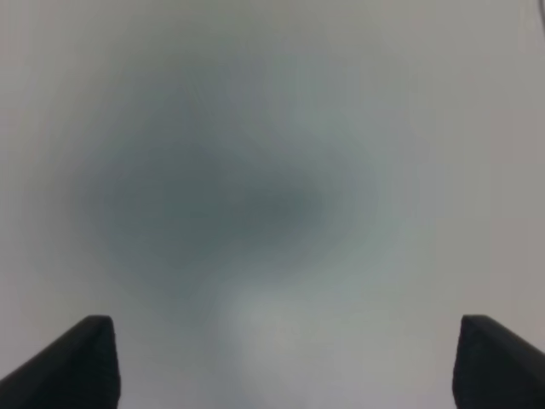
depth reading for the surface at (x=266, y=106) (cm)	21.6
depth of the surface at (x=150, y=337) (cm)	20.8
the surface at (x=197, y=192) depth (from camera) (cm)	21.3
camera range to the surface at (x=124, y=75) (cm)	21.2
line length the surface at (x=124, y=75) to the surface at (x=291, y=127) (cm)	7.1
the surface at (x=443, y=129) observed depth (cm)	22.1
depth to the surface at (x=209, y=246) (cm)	21.1
